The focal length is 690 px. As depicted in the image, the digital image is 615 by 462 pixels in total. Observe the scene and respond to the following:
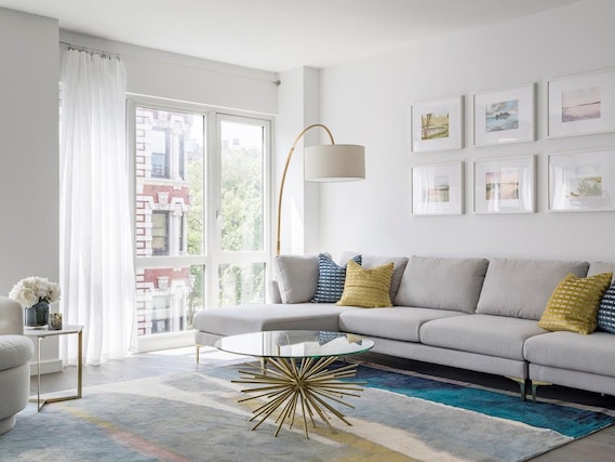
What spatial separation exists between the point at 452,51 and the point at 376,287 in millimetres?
2096

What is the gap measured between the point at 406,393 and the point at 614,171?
2.11 metres

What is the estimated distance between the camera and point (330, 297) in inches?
234

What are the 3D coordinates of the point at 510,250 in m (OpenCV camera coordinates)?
(1.61, 0.15, 5.42)

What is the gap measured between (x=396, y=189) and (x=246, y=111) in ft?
5.90

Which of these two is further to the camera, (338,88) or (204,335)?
(338,88)

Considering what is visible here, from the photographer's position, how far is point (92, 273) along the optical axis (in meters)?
5.67

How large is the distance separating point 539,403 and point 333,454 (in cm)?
161

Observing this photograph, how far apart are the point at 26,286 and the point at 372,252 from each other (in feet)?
10.6

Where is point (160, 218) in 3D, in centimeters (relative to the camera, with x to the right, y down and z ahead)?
(-136, -12, 637)

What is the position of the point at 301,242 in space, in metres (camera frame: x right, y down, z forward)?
(-0.06, 0.12, 6.86)

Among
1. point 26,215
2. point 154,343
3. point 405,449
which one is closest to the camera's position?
point 405,449

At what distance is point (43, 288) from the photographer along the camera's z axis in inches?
170

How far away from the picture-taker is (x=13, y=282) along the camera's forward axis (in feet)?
16.8

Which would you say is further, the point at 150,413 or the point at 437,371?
the point at 437,371

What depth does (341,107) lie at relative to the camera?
6.79 meters

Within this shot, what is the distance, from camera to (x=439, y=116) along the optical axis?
19.3 feet

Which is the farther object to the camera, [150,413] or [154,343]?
[154,343]

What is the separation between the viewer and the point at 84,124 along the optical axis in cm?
570

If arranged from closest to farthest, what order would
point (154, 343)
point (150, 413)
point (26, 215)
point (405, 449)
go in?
point (405, 449), point (150, 413), point (26, 215), point (154, 343)

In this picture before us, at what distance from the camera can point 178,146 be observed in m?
6.54

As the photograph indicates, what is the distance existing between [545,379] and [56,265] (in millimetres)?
3663

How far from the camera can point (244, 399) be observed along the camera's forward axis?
13.5 ft
